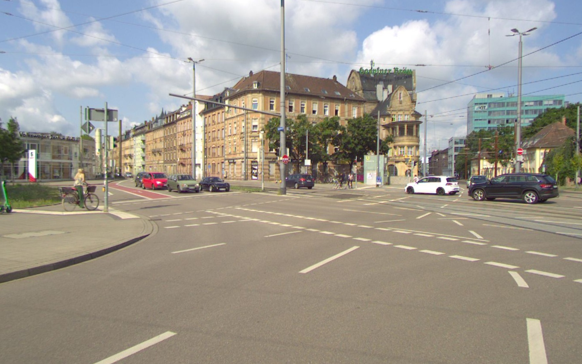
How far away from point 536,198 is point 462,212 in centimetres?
997

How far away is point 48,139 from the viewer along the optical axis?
6441cm

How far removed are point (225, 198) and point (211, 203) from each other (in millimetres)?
3268

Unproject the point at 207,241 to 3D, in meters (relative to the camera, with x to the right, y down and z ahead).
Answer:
(-1.93, 1.32, 9.78)

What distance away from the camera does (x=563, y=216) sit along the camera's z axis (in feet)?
56.3

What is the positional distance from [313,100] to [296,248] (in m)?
72.9

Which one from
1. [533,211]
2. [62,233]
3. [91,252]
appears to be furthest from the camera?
[533,211]

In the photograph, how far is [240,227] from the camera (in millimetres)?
12591

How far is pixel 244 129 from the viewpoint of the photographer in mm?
74004

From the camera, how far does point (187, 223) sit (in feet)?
45.2

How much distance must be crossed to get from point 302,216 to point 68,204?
31.1 ft

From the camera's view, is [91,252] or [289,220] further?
[289,220]

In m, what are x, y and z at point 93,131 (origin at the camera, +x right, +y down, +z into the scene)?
(-8.30, -2.03, 17.28)

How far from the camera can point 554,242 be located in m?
10.4

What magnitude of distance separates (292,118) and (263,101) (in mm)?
6372

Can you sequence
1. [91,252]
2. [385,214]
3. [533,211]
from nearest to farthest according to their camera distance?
[91,252] → [385,214] → [533,211]

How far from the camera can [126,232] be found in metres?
11.4

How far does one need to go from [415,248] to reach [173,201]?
1780 centimetres

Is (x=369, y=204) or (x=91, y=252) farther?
(x=369, y=204)

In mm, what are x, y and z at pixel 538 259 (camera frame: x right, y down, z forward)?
(4334, 1314, 8075)

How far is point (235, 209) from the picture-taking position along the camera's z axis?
19089 mm

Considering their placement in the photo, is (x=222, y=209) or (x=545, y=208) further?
(x=545, y=208)

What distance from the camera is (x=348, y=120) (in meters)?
76.7
